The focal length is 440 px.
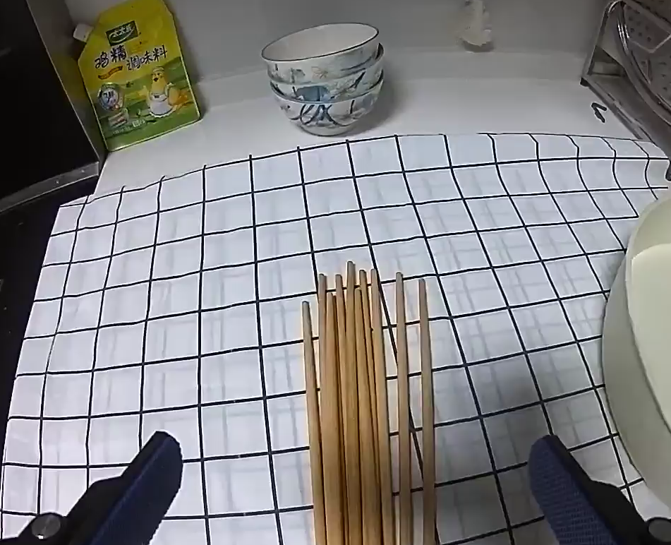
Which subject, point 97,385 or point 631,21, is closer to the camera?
point 97,385

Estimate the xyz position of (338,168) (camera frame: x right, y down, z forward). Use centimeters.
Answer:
(0.2, -9.9, 40.2)

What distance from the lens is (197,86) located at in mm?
487

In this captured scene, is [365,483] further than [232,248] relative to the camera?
No

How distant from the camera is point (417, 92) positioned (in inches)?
19.79

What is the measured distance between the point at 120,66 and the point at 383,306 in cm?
41.2

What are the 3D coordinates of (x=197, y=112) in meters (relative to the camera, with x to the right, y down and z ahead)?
(-0.169, -0.199, 0.490)

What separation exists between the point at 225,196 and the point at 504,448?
0.319 meters

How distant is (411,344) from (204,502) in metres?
0.181

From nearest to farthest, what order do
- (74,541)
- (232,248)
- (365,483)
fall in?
(74,541)
(365,483)
(232,248)

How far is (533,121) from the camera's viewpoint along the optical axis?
46.5 cm

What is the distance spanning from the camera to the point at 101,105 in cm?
44.7

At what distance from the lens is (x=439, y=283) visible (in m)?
0.331

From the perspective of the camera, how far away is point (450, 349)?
298 millimetres

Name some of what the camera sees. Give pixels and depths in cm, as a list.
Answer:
- yellow seasoning pouch [141, 74]: 44.0 cm
- white checked cloth [188, 279]: 34.9 cm

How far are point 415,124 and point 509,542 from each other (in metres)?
0.415

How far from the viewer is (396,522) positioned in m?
0.229

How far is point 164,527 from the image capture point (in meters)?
0.231
